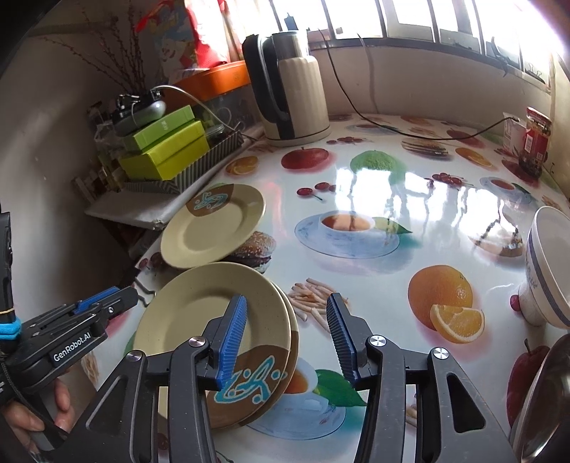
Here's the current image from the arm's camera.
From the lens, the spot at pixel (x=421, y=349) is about 12 cm away.
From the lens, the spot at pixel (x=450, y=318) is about 13 cm away.
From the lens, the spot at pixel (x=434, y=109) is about 40 cm away.
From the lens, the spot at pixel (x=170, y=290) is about 19 cm away.
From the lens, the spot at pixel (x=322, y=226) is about 23 cm away.
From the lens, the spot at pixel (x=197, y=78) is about 39 cm away.
